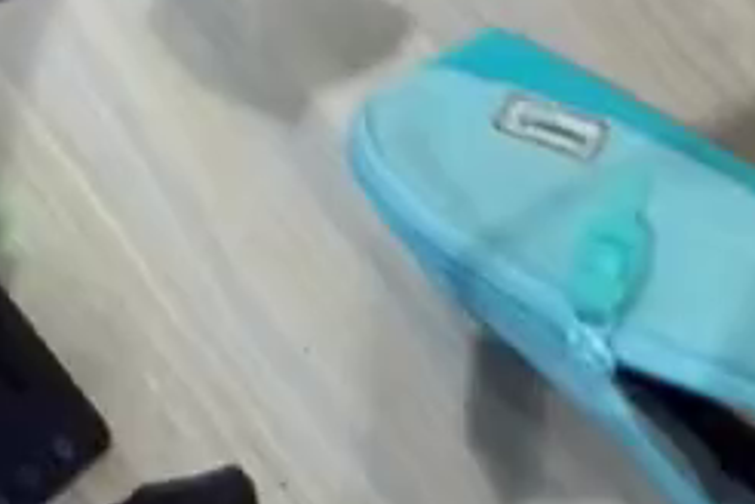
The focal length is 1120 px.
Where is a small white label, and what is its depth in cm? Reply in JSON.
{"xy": [532, 121], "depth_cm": 33.6}
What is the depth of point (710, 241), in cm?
31.2
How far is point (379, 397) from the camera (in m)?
0.418
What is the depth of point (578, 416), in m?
0.401
